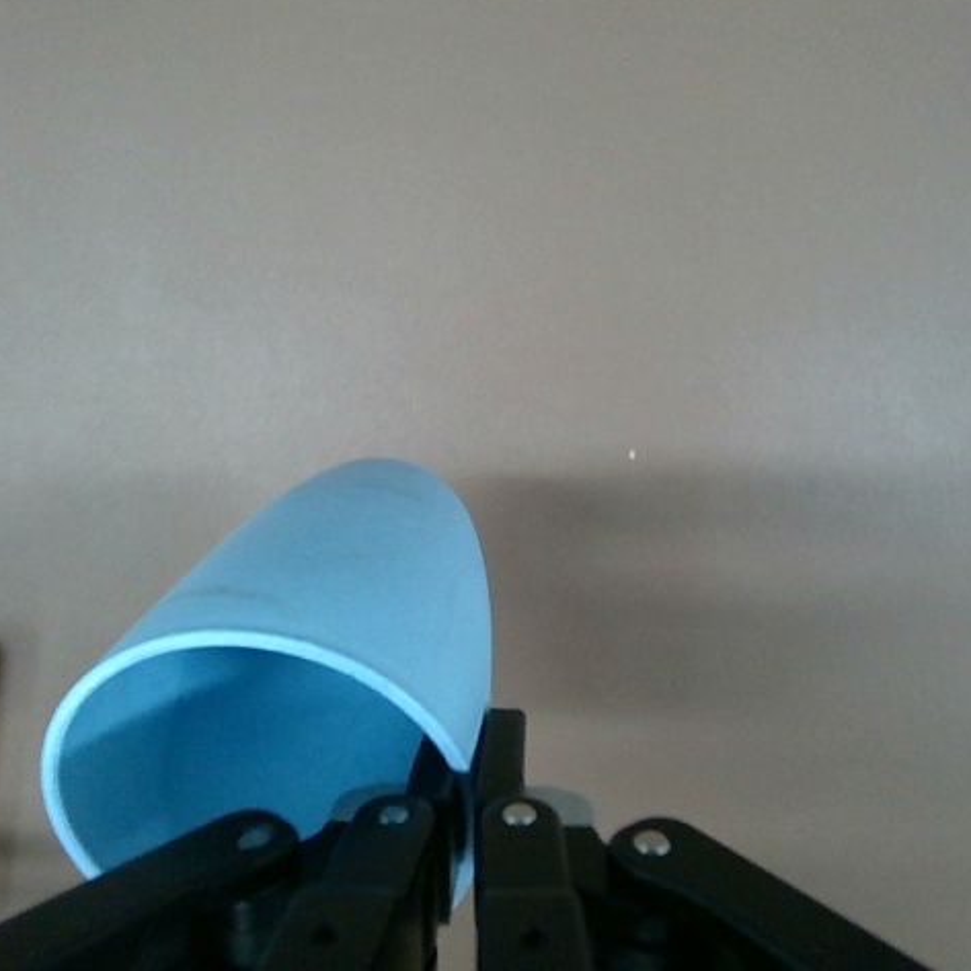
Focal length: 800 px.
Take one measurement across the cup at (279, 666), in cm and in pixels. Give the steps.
True span ≈ 8.8 cm
Edges: (43, 750), (488, 592)
Apparent span = √((488 − 43)² + (750 − 592)²) = 472 px
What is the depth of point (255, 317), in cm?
35.0
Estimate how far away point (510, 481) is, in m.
0.364
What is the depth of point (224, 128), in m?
0.345
